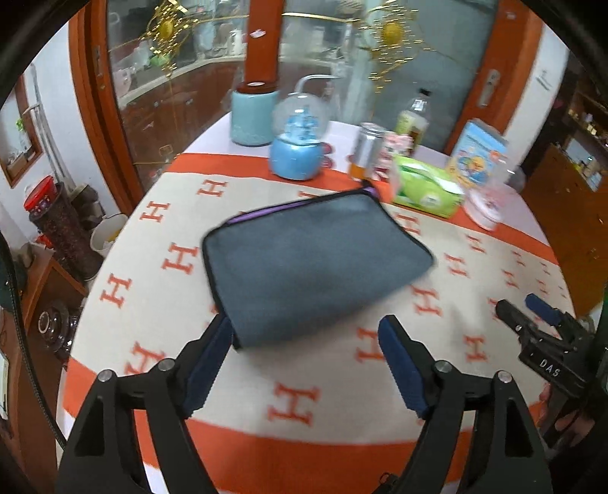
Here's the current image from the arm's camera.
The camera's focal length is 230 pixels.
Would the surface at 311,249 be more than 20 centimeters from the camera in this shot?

Yes.

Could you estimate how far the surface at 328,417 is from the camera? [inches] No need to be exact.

8 inches.

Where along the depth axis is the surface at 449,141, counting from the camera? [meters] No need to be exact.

0.63 meters.

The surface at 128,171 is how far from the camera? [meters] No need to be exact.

0.86 meters.

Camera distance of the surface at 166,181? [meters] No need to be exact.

0.38 meters.

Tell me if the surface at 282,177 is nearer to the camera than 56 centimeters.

Yes.

